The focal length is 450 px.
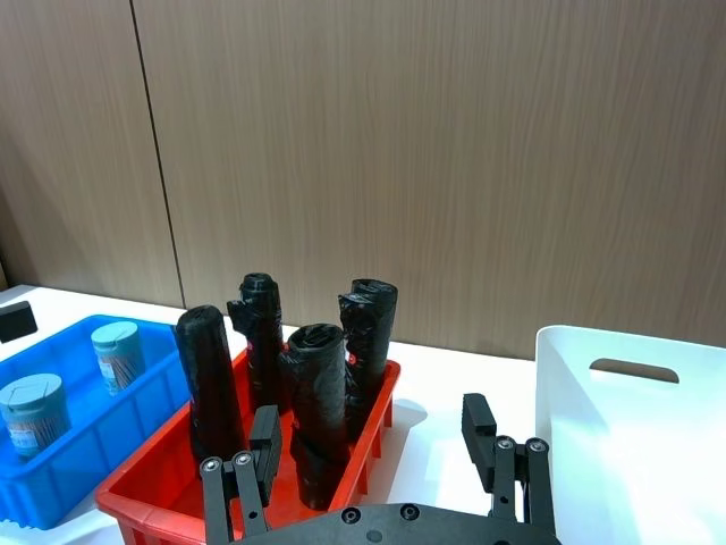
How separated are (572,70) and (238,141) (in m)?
0.426

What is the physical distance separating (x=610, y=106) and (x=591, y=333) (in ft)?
0.801

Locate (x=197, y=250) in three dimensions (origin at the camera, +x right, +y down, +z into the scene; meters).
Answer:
(-0.259, -0.036, 0.711)

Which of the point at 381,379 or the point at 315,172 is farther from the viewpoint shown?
the point at 315,172

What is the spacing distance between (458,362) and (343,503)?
0.331 m

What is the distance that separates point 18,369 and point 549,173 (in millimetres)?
660

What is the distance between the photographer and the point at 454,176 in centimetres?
55.3

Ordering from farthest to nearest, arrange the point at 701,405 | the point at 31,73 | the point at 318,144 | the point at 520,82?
1. the point at 31,73
2. the point at 318,144
3. the point at 520,82
4. the point at 701,405

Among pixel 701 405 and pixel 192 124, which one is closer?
pixel 701 405

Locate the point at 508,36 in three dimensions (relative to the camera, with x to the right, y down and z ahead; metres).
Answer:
(0.161, -0.257, 0.481)

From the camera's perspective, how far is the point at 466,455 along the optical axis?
0.450 m

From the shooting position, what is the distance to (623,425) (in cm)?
46.0

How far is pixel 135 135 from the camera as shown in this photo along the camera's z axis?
66.9 cm

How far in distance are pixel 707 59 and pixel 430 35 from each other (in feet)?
0.909

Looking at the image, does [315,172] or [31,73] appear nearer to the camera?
[315,172]

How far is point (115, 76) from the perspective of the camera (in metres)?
0.642

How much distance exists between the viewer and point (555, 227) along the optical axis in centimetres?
53.8

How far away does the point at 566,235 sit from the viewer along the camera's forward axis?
1.762 ft

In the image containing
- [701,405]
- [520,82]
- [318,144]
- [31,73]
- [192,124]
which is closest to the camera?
[701,405]

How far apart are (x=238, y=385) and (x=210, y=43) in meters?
0.443

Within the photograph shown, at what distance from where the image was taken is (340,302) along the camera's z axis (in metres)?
0.433

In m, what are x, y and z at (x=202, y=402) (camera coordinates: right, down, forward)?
(-0.135, 0.111, 0.381)

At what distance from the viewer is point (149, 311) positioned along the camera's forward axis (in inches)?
29.76
